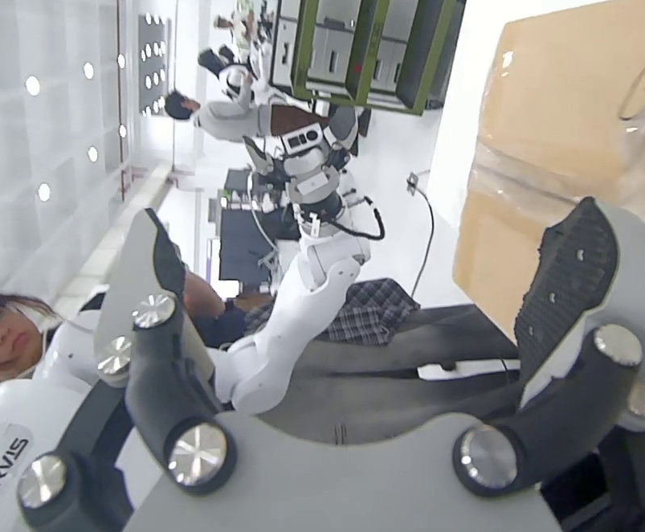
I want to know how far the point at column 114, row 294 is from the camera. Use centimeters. 9.7 cm
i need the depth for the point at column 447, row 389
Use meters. 0.941 m
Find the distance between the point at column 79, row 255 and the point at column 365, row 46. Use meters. 5.743 m
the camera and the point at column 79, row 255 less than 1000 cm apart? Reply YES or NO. YES
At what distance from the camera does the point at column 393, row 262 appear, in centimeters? 259.5 cm
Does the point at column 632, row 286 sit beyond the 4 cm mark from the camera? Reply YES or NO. YES
